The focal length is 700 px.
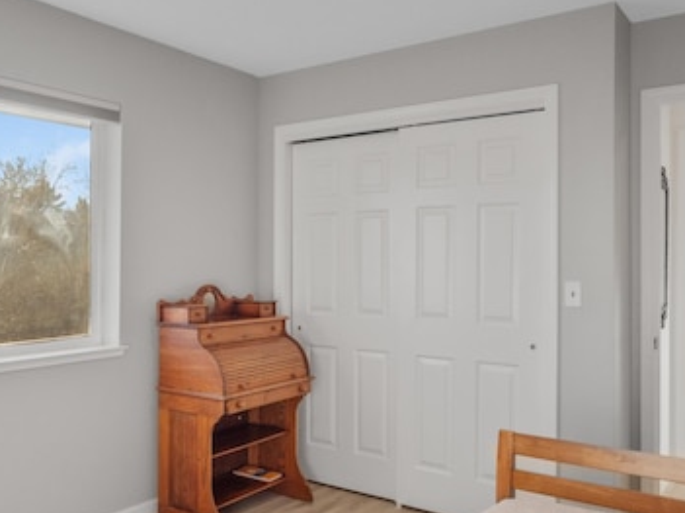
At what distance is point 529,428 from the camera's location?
136 inches

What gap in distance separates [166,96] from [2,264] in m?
1.25

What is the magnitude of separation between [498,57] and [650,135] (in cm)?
79

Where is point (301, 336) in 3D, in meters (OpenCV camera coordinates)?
(-0.26, 0.49, 4.22)

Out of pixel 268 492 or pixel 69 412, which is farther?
pixel 268 492

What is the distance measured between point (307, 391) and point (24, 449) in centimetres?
156

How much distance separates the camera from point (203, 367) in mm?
3381

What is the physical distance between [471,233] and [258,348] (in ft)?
4.14

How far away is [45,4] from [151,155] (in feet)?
2.83

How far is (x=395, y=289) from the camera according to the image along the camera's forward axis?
12.7 feet

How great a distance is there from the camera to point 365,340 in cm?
402

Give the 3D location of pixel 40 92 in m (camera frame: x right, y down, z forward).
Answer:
(-1.36, -0.73, 3.04)

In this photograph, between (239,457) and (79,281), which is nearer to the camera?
(79,281)

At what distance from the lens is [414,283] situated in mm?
3807

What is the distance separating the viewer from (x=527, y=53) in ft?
11.2

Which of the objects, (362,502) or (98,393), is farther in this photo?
(362,502)

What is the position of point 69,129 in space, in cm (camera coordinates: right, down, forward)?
(-134, -62, 332)

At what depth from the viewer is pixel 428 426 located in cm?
376

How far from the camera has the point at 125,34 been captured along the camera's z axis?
11.2ft

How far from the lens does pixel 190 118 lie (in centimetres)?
382

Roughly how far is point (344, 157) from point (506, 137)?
3.18 feet
